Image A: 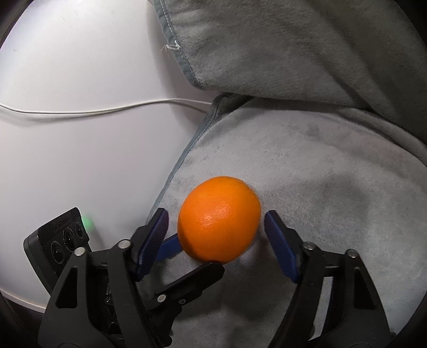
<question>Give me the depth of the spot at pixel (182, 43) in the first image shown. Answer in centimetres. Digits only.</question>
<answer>11.9</answer>
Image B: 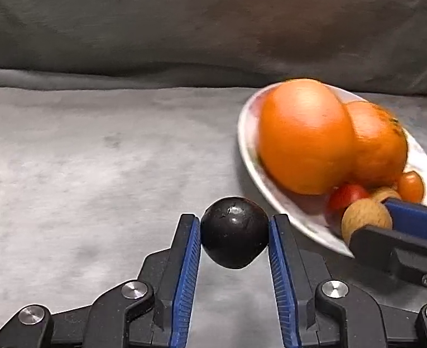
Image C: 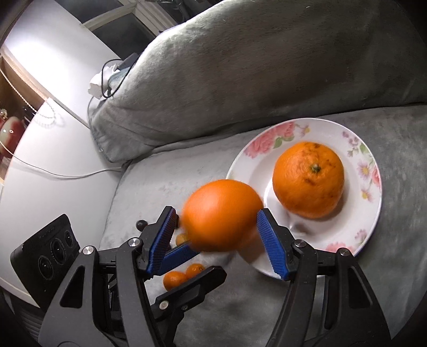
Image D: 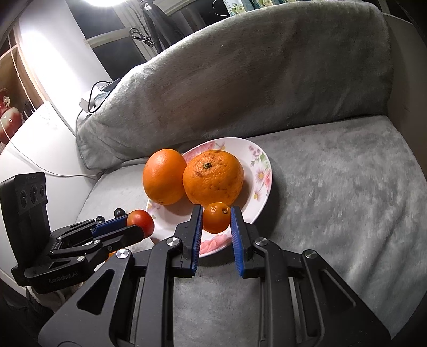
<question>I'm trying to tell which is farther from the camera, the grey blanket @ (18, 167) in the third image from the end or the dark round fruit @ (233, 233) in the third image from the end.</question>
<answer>grey blanket</answer>
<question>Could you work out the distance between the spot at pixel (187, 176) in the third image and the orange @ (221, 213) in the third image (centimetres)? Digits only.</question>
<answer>20.3</answer>
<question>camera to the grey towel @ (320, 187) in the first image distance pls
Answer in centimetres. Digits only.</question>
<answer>11.7</answer>
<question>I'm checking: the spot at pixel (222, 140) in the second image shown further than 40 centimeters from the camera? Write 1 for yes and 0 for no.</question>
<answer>0</answer>
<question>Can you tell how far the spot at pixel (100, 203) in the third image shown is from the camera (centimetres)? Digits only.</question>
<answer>42.7</answer>
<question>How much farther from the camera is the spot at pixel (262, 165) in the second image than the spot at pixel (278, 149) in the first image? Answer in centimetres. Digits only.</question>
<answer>7.5</answer>
